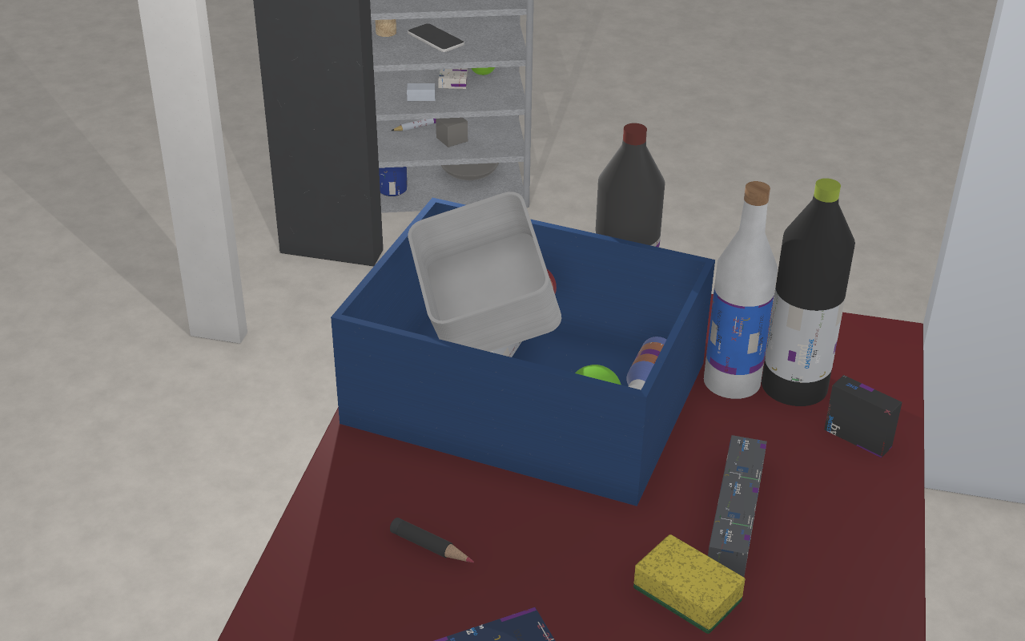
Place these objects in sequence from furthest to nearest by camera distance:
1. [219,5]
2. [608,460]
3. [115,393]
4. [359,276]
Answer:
[219,5] > [359,276] > [115,393] > [608,460]

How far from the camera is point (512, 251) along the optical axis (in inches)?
71.76

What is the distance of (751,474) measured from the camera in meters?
1.67

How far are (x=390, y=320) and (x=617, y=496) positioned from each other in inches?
15.56

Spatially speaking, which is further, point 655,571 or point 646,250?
point 646,250

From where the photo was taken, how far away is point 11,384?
3.08 meters

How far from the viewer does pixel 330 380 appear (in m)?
3.10

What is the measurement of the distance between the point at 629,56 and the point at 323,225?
4.707 ft

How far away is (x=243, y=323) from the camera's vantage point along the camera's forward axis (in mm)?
3200

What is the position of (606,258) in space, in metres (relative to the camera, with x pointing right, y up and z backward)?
(0.125, 0.082, -1.859)

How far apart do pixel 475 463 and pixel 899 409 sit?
53.0cm

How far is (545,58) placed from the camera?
4.40 m

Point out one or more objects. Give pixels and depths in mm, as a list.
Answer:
- bin (484,274): 1812 mm
- marker (427,540): 1611 mm

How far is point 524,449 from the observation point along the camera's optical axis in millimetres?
1702

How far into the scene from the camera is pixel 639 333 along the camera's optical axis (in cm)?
190.9

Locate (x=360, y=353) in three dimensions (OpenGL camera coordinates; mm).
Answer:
(-186, -41, -1715)

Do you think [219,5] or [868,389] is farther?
[219,5]

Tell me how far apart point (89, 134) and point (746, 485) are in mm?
2852
